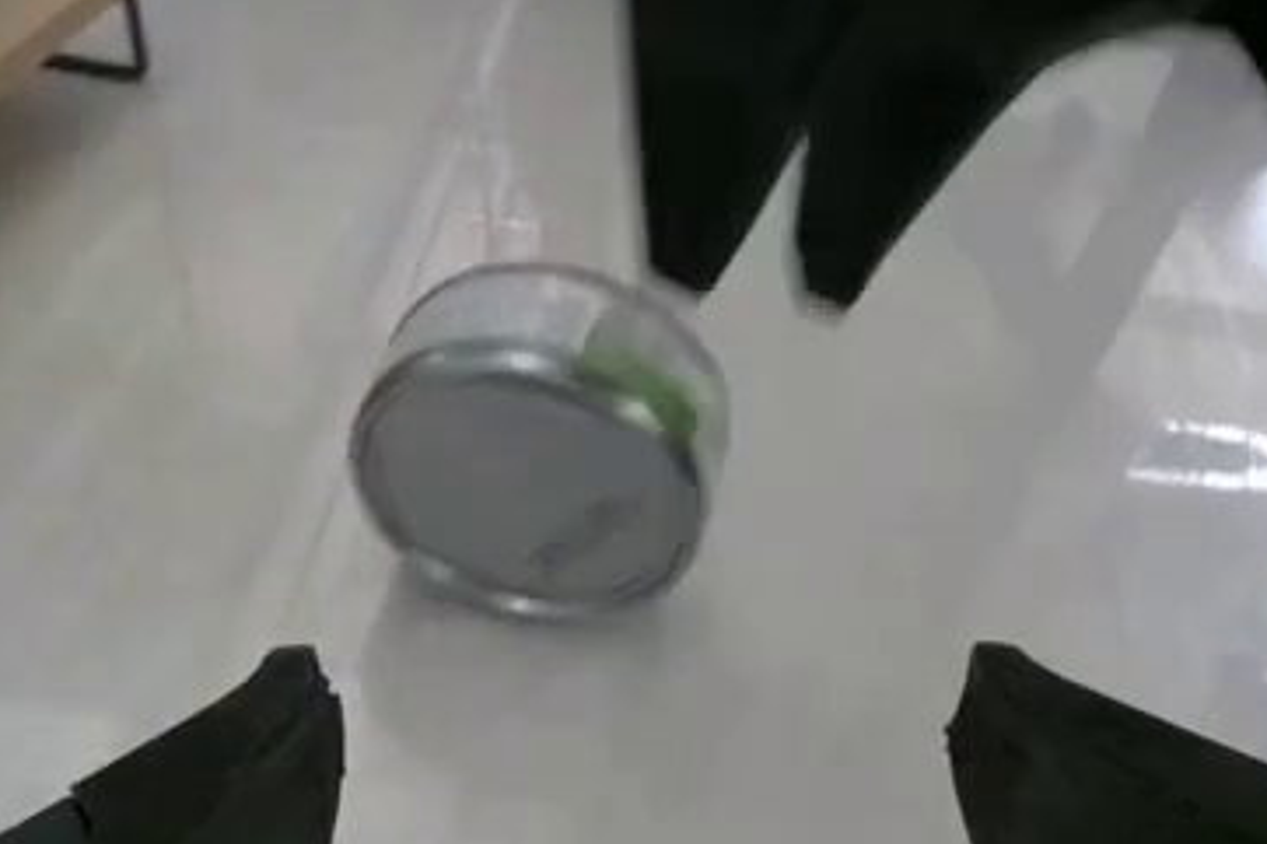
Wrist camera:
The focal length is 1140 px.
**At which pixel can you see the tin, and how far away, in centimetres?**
(547, 485), 25 centimetres

